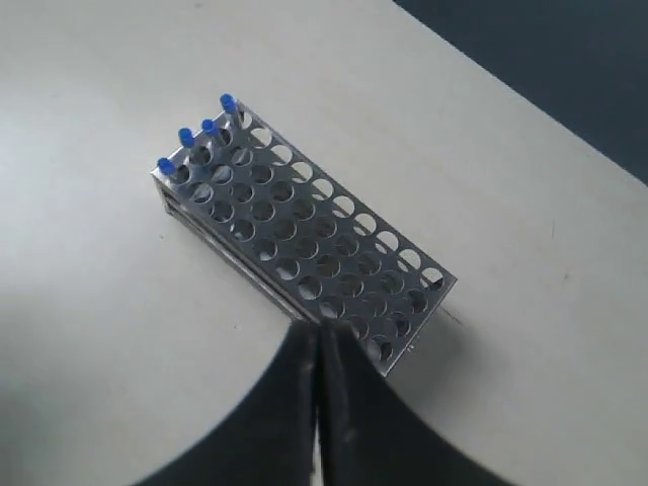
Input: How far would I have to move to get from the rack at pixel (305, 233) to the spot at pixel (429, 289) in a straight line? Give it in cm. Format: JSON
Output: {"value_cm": 12.1}
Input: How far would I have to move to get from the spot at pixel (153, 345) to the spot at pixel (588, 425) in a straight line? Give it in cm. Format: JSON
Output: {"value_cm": 43.4}
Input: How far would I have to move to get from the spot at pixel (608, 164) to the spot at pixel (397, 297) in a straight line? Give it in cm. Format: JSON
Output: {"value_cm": 37.8}
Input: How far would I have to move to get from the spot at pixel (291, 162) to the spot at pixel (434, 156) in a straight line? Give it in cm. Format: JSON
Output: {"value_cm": 21.1}
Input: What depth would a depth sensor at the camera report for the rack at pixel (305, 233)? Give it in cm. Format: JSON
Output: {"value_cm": 44.6}
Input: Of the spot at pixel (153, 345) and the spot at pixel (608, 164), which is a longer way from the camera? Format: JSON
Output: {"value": "spot at pixel (608, 164)"}
